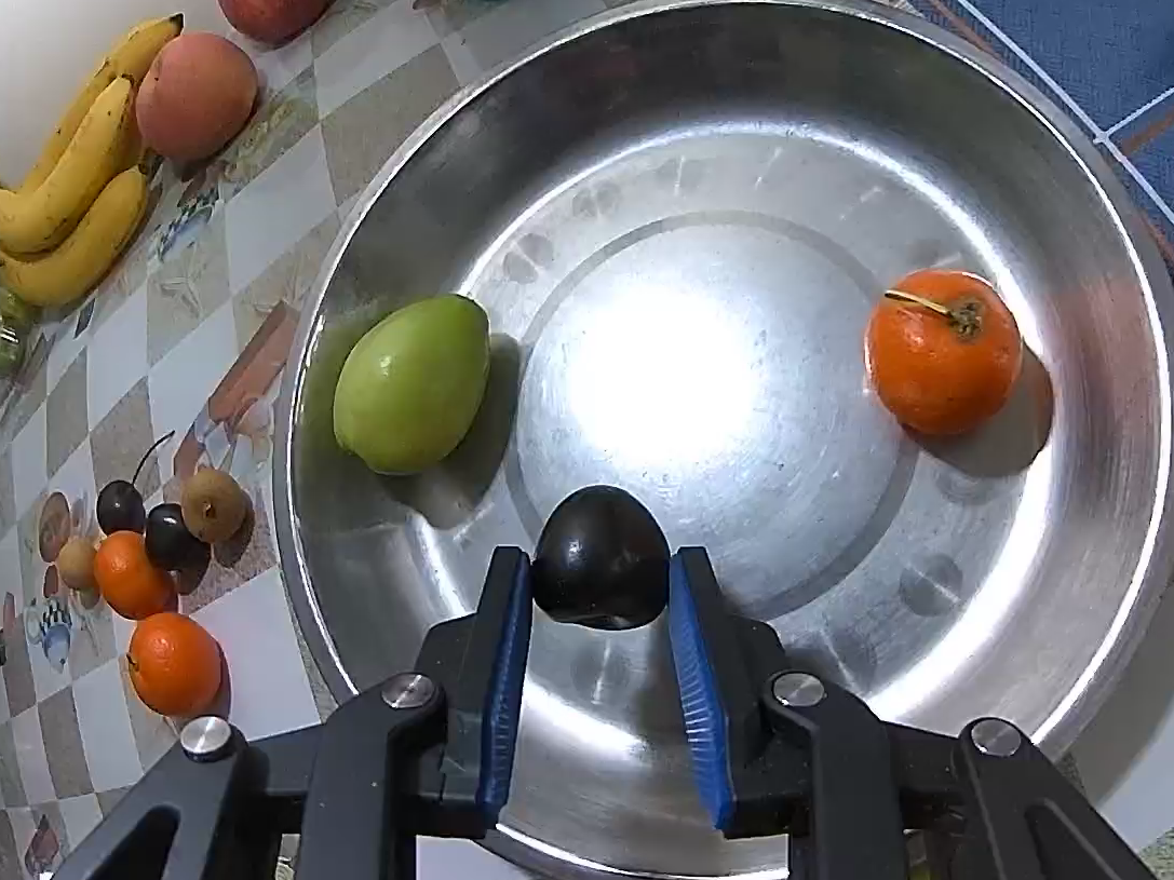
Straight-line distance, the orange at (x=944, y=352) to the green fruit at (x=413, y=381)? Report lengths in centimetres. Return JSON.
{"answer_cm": 12.9}
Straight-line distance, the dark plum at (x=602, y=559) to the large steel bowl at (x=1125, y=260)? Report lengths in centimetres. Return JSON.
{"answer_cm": 13.2}
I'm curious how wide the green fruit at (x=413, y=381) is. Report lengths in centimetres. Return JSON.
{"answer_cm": 4.1}
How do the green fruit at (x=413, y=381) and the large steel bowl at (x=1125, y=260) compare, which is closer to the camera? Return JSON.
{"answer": "large steel bowl"}
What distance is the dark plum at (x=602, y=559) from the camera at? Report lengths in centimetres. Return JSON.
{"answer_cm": 12.0}
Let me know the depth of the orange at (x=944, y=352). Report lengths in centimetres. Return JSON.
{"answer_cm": 12.3}
